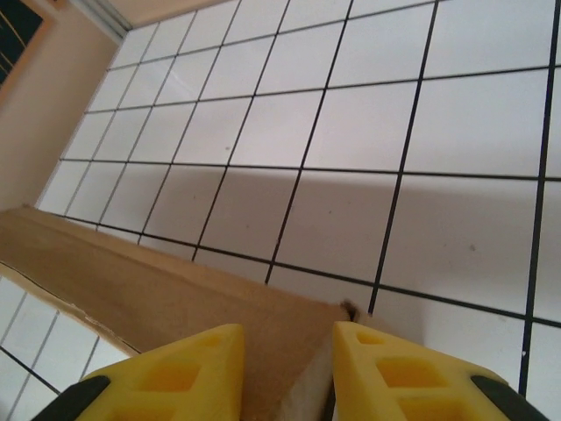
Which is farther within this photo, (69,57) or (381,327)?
(69,57)

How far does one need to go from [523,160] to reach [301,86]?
0.238 m

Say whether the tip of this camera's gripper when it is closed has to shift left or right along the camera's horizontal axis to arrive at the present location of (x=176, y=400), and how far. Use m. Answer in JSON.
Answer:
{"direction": "left", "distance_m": 0.019}

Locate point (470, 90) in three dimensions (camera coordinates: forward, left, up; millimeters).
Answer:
(298, -165, 107)

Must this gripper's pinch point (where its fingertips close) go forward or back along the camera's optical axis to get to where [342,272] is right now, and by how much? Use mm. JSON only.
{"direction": "forward", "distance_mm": 197}

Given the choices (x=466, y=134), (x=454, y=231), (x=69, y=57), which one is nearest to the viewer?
(x=454, y=231)

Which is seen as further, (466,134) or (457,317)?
(466,134)

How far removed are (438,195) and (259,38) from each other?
342mm

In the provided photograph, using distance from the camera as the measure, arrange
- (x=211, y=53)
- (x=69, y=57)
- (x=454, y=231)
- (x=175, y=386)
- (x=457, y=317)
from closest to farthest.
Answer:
(x=175, y=386) → (x=457, y=317) → (x=454, y=231) → (x=211, y=53) → (x=69, y=57)

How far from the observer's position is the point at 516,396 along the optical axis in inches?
2.23

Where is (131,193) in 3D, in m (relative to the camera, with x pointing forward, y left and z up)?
(0.478, 0.206, 0.029)

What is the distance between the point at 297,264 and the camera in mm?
313

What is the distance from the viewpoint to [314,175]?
34.3 cm

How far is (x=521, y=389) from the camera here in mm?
208

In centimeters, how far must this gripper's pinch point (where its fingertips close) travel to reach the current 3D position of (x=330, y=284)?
20.4

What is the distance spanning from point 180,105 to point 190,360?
1.612 ft

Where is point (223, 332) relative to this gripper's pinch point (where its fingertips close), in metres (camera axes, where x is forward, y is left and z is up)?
(-0.010, 0.016, 0.006)

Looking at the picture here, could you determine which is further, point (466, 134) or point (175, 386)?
point (466, 134)

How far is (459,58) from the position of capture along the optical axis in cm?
31.5

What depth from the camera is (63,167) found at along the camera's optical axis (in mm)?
608

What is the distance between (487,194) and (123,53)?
69.2cm

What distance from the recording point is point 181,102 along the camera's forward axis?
0.508 metres

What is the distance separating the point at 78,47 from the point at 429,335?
79.6 cm

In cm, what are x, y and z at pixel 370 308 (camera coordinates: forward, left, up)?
(26.8, -7.0, -7.3)

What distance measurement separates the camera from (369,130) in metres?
0.333

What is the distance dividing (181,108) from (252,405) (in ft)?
1.592

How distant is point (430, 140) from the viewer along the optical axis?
0.298 metres
